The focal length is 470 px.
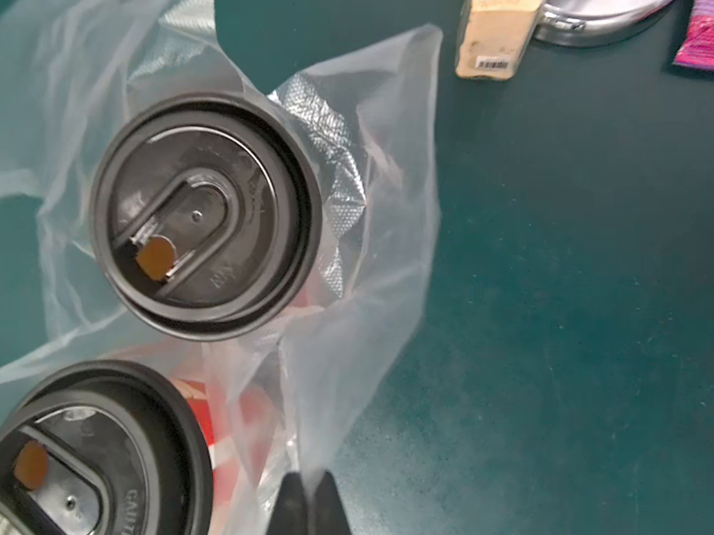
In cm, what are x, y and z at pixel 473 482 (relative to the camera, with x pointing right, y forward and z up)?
(7.2, 32.3, -12.8)

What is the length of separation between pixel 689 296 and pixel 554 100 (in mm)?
150

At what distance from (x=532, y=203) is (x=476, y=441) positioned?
0.16 meters

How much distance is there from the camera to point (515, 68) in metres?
0.35

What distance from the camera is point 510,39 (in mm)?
313

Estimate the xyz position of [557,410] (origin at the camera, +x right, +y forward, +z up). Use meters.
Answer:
(0.126, 0.327, -0.084)

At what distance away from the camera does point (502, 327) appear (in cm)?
33.5

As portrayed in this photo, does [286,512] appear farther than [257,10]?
No

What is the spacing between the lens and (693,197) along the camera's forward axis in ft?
1.12

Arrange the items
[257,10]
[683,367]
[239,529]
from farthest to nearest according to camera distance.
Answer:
1. [257,10]
2. [683,367]
3. [239,529]

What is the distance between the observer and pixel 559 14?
13.53 inches

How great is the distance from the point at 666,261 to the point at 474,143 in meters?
0.14

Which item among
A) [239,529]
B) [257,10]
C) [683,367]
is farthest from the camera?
[257,10]

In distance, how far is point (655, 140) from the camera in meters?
0.35

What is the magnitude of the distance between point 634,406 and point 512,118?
0.641 feet

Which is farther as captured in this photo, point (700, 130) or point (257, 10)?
point (257, 10)

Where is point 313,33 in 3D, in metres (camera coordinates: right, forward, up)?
(-0.037, 0.374, 0.181)

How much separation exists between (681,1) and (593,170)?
0.14 metres

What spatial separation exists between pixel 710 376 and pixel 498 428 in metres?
0.13

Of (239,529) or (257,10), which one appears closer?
(239,529)

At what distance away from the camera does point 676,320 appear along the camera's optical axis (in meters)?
0.33

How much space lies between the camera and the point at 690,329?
1.081ft

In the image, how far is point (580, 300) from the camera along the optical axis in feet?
1.10
